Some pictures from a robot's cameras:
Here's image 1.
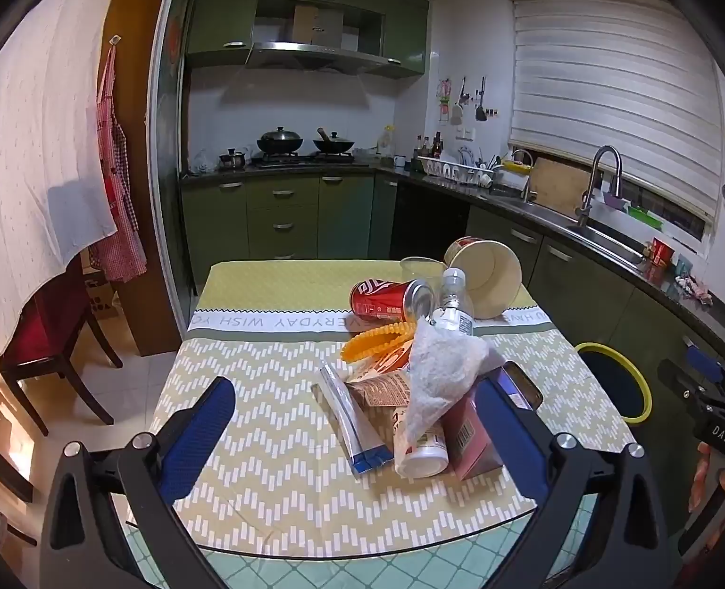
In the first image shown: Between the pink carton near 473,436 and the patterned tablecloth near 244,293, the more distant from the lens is the patterned tablecloth.
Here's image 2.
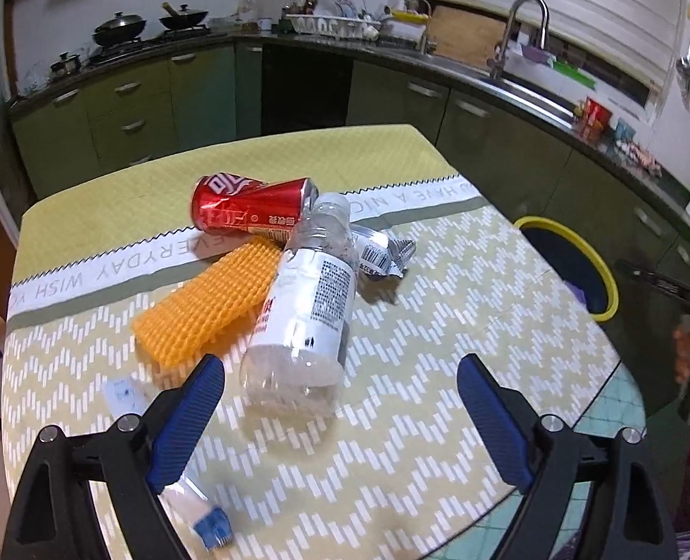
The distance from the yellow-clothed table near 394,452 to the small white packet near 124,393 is eighteen centimetres.
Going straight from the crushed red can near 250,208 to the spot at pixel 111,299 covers fifteen centimetres.
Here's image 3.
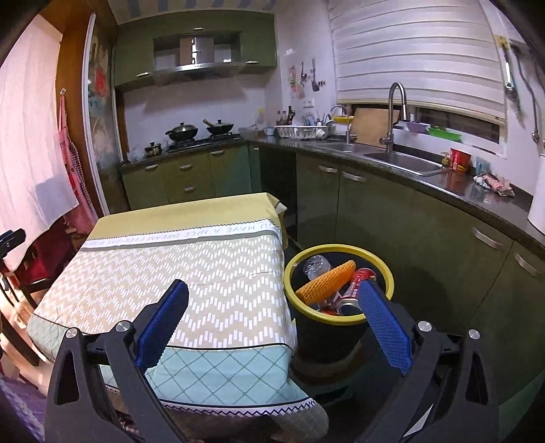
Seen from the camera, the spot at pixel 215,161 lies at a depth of one hundred eighty-eight centimetres.
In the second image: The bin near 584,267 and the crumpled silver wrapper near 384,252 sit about forty-seven centimetres from each other.
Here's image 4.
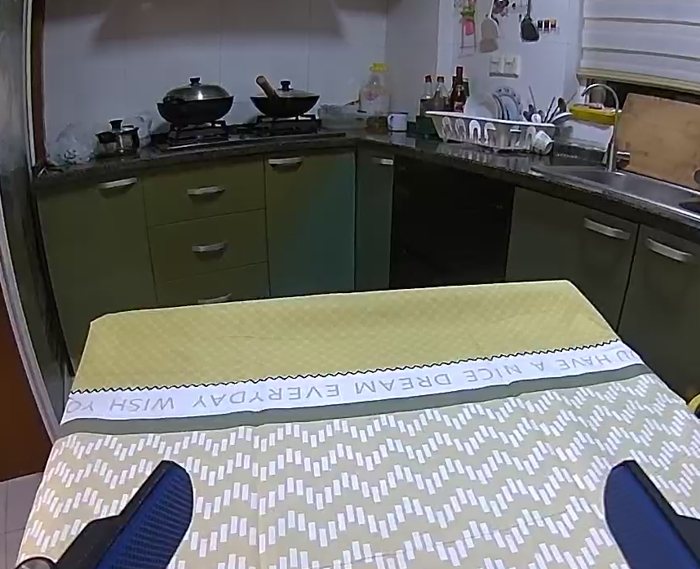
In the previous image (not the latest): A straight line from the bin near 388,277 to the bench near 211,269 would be thirty-six centimetres long.
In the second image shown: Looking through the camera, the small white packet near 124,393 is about sixteen centimetres away.
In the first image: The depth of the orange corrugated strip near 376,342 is twenty-nine centimetres.
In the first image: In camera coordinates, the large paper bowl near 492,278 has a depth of forty-five centimetres.
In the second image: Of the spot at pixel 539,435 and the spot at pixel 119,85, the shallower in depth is the spot at pixel 539,435.
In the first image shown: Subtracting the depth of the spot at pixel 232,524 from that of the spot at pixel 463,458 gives five centimetres.
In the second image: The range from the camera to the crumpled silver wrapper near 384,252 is twenty-six centimetres.
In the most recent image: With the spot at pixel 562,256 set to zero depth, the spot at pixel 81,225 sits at forty centimetres.
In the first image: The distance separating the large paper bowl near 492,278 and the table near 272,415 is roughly thirty-eight centimetres.
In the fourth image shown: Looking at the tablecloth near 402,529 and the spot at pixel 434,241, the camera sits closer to the tablecloth near 402,529.
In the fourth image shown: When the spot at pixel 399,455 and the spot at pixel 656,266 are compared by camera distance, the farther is the spot at pixel 656,266.
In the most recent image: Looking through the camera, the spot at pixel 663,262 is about ninety-three centimetres away.
